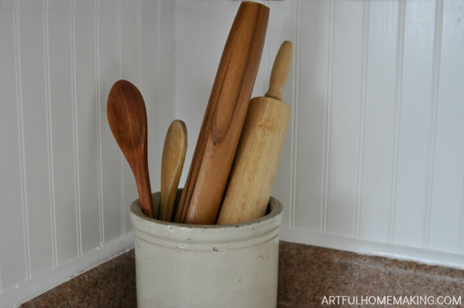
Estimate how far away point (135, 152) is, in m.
0.48
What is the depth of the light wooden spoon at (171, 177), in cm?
49.2
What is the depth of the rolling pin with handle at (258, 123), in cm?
46.9
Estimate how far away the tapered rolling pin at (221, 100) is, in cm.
45.7
